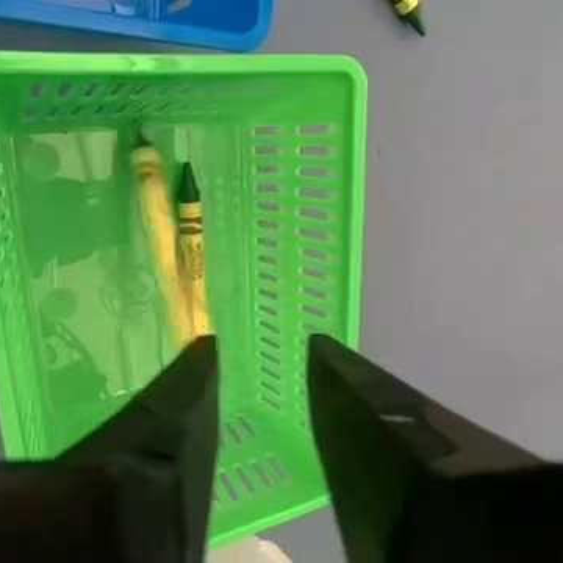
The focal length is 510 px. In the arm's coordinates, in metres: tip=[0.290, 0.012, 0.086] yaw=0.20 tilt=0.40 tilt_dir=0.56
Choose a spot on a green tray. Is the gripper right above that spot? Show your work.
Green tray: pixel (257, 116)
Going straight down, the gripper lands at: (154, 280)
Error right in the image: about 0.036 m
Error up in the image: about 0.059 m
Image right, in the arm's axes = (cos(yaw), sin(yaw)) = (cos(0.20), sin(0.20)) = (0.980, 0.199)
Image up, in the arm's axes = (-sin(yaw), cos(yaw)) = (-0.199, 0.980)
Move = error right * image right + error up * image up = 0.036 * (0.980, 0.199) + 0.059 * (-0.199, 0.980) = (0.024, 0.065) m
Target = tip + move = (0.290, 0.012) + (0.024, 0.065) = (0.314, 0.077) m
Length of the move = sqrt(0.024^2 + 0.065^2) = 0.069 m
Lined up (within 0.02 m)? 0.069 >= 0.02, so no
